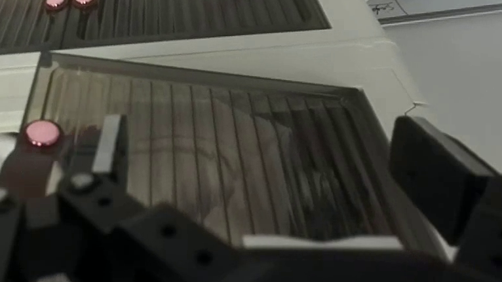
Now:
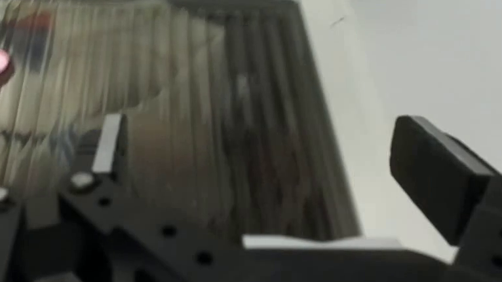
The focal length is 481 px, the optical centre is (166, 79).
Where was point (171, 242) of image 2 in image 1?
on the gripper
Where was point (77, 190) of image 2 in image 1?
on the gripper
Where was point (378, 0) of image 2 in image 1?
[428, 67]
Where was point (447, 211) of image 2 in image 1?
on the gripper
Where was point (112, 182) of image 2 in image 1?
on the gripper
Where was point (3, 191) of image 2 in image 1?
on the gripper
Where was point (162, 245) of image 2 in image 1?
on the gripper
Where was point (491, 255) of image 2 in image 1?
on the gripper
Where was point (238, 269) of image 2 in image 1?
on the gripper
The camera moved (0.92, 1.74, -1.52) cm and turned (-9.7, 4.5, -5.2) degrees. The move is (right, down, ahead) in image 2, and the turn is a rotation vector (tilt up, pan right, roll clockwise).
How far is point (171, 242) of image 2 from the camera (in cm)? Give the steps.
Same point in image 1: it moves with the camera, so can't triangulate
Depth by eye ≈ 8.9 cm
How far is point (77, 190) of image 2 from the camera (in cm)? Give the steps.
Same point in image 1: it moves with the camera, so can't triangulate
Depth by eye ≈ 11.2 cm
